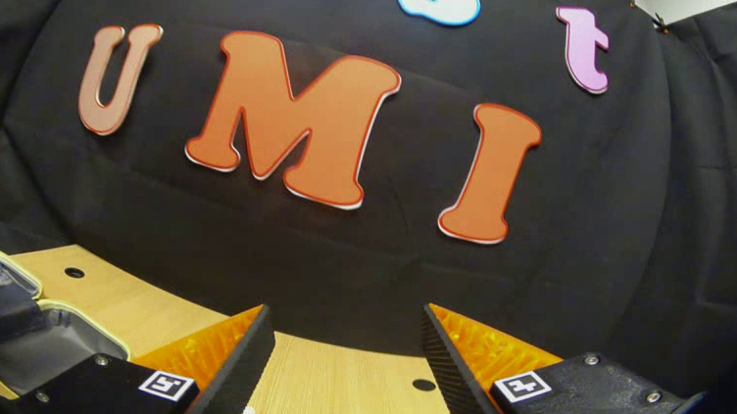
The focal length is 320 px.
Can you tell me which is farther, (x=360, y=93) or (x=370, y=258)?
(x=370, y=258)

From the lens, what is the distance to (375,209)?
0.56 metres

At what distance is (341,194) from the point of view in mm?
550

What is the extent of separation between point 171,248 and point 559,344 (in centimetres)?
99.2

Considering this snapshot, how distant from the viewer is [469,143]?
564 mm

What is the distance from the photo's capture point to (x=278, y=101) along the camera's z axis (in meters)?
0.52

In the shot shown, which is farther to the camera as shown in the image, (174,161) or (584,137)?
(584,137)

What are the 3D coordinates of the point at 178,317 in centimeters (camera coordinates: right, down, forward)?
(-38.6, 27.8, 53.5)

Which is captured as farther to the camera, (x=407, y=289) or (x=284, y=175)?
(x=407, y=289)

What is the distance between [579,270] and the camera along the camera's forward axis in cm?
63.4

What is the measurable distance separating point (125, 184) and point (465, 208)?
70.5cm

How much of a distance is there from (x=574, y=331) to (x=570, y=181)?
0.47 metres

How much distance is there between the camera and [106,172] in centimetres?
51.6

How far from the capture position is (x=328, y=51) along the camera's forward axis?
516 mm

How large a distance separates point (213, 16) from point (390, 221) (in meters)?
0.61

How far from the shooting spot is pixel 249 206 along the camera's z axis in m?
0.55

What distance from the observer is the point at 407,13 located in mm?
519

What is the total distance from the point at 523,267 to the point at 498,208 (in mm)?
172

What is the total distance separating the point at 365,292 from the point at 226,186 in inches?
13.80

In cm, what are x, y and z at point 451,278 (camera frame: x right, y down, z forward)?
(16.8, 16.6, 60.6)

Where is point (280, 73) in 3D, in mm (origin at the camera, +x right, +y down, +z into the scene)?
(-159, -274, 509)
